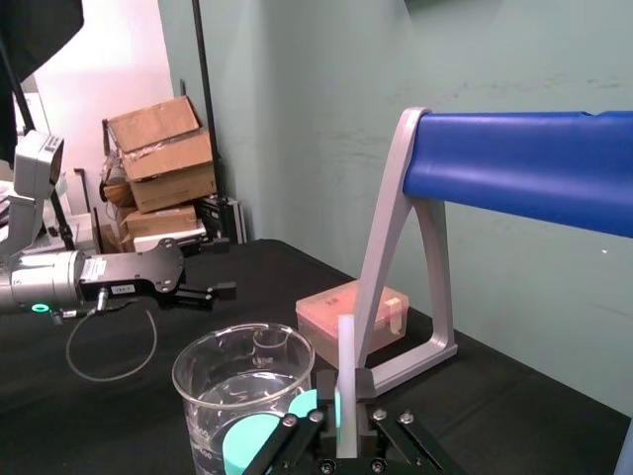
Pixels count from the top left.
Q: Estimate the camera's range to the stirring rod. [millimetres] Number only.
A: 160
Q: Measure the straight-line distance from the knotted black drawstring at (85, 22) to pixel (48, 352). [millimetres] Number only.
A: knotted black drawstring not found
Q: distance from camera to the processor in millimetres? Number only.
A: not in this picture
